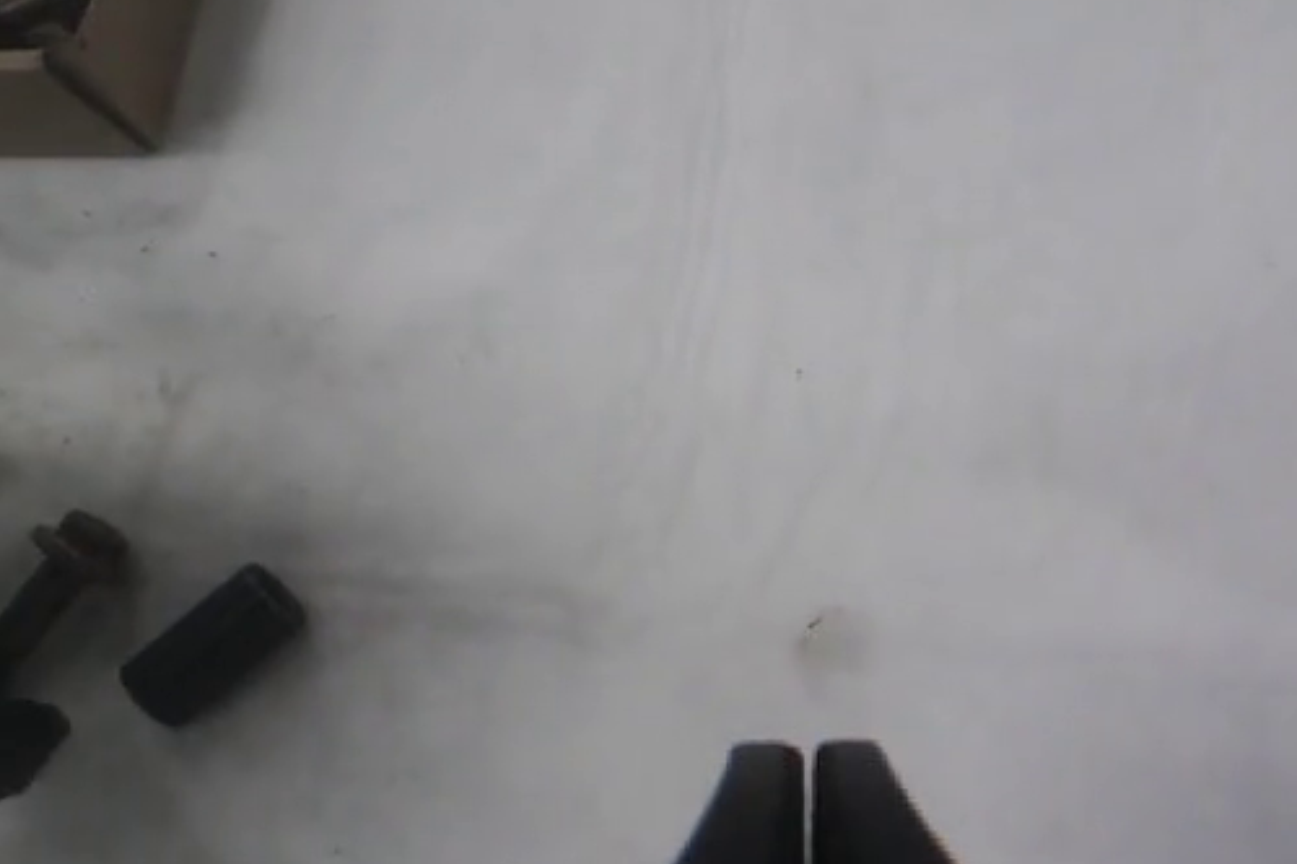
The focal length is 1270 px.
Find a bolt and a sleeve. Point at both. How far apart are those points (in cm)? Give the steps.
Bolt: pixel (45, 574), depth ≈ 28.2 cm
Sleeve: pixel (216, 642), depth ≈ 27.0 cm
Difference in the image plane ≈ 4.5 cm
Depth difference = 28.2 − 27.0 = 1.2 cm
Total distance = √(difference in the image plane² + depth difference²) = √(4.5² + 1.2²) = 4.7 cm
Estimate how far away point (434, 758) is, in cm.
27.1
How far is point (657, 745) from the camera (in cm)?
26.6
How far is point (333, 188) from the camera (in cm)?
32.0
